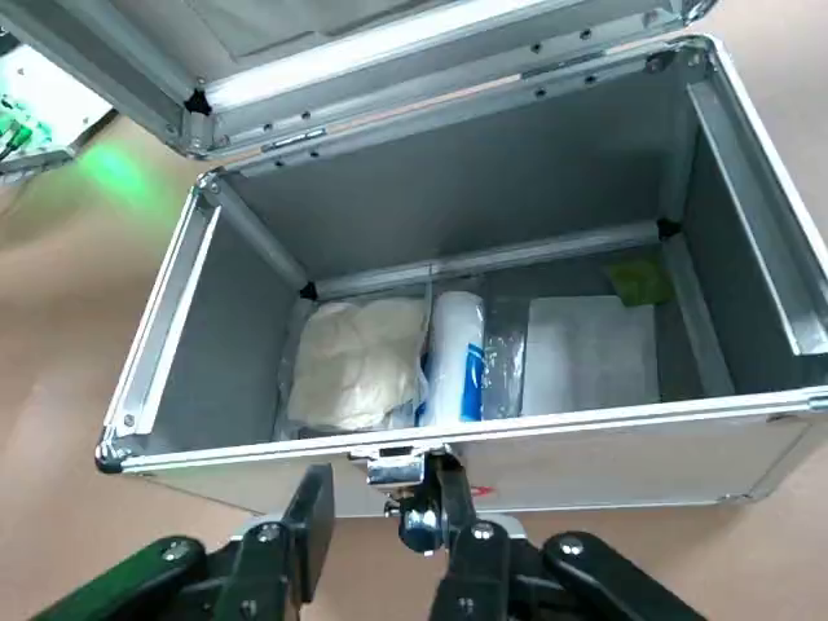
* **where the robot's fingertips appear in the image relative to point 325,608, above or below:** above
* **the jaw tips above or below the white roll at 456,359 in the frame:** below
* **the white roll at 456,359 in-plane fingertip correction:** 29 mm right, then 18 mm up
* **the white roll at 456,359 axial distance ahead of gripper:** 110 mm
